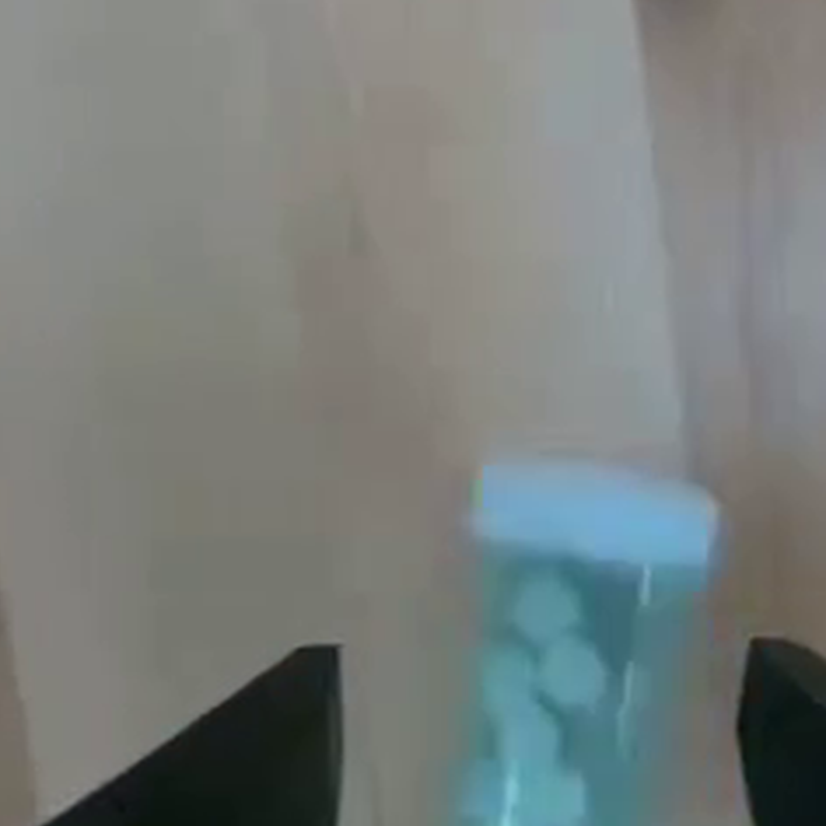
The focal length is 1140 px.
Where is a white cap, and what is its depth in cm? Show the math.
Location: (561, 509)
Endpoints: (476, 493), (714, 532)
Span in the image = √((714 − 476)² + (532 − 493)²) = 241 px
True span ≈ 2.8 cm
Depth = focal length × true span / span in the image = 1140 × 2.8 / 241 = 13.2 cm
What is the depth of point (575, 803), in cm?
12.5
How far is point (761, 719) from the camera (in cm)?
10.0
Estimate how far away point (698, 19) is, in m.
0.128
